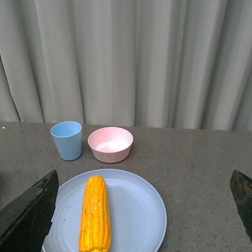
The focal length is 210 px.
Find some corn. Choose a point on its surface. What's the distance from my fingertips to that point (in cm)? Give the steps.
Where the fingertips would meet: at (139, 175), depth: about 10.0 cm
Corn: at (95, 212), depth: about 35.0 cm
Ahead = object depth - fingertip depth = 35.0 - 10.0 = 25.0 cm
Right of the fingertips: about -5.5 cm
Down from the fingertips: about 11.9 cm
Distance = sqrt(ahead^2 + right^2 + down^2) = sqrt(25.0^2 + (-5.5)^2 + 11.9^2) = 28.2 cm
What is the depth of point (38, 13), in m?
0.523
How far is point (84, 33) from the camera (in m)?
0.570
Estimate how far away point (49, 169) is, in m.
0.521
